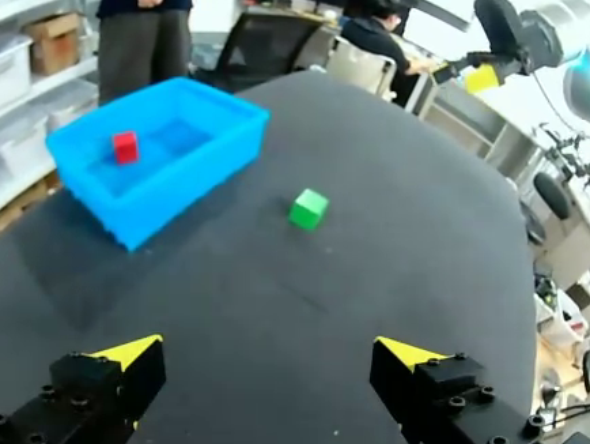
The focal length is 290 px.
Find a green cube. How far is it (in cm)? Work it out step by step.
Location: (309, 209)
Edges: (298, 226), (317, 193)
Size in pixels = √((317 - 298)² + (226 - 193)²) = 38 px
Physical size ≈ 4.3 cm
Depth = focal length × physical size / size in pixels = 290 × 4.3 / 38 = 32.8 cm
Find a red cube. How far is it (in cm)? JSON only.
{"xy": [127, 147], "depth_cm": 31.4}
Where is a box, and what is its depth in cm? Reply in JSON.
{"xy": [167, 194], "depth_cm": 26.0}
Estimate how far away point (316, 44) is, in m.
1.635
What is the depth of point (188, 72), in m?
1.076
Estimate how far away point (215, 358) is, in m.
0.211
